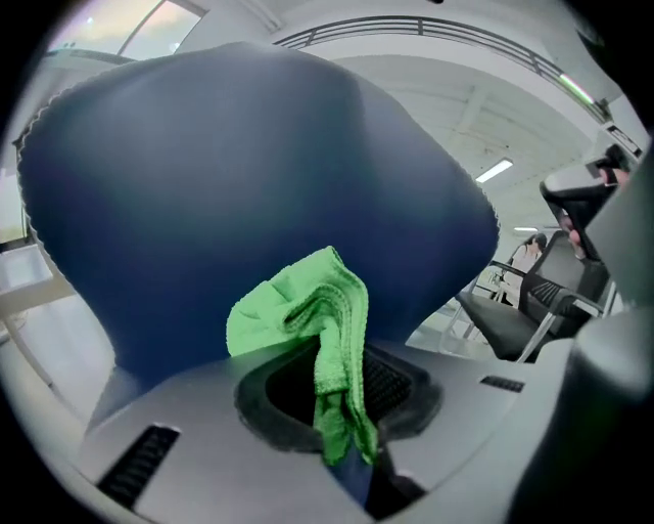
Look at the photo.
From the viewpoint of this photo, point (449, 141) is 6 feet away.
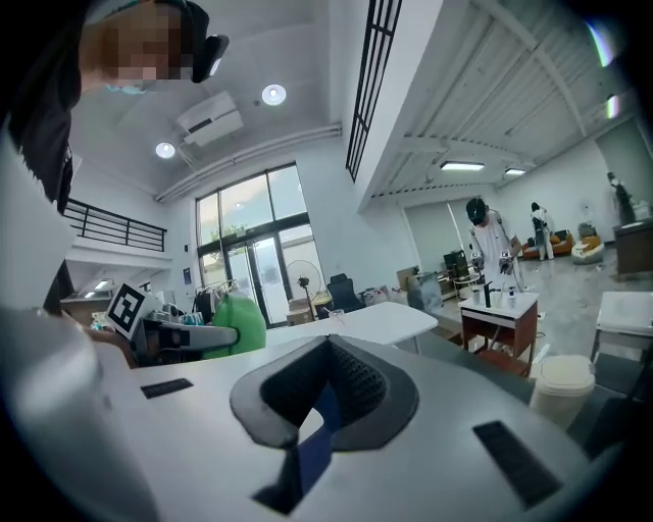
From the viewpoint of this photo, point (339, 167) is 13 feet away.
